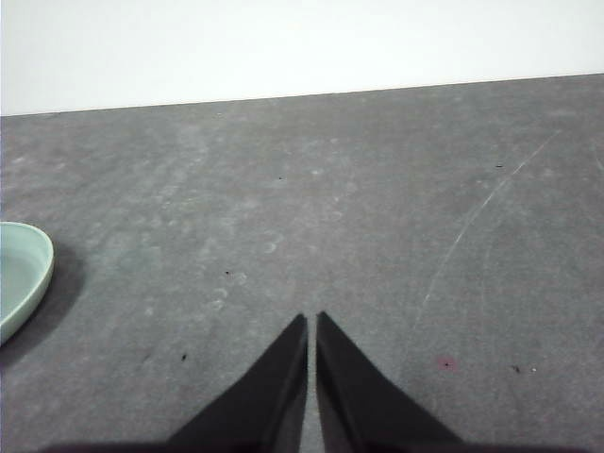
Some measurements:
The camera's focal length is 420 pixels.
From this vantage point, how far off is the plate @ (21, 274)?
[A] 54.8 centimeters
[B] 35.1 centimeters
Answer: [B]
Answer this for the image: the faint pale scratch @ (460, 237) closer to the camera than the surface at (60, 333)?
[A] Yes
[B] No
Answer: [B]
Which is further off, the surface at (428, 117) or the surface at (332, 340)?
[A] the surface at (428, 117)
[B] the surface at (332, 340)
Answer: [A]
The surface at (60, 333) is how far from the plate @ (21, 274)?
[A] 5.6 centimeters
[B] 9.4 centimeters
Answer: [B]
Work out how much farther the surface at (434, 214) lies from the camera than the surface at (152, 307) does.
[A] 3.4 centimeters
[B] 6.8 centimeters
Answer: [B]
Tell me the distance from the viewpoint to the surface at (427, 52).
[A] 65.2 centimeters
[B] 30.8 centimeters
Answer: [A]
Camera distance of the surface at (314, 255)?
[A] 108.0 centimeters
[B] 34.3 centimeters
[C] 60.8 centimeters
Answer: [B]
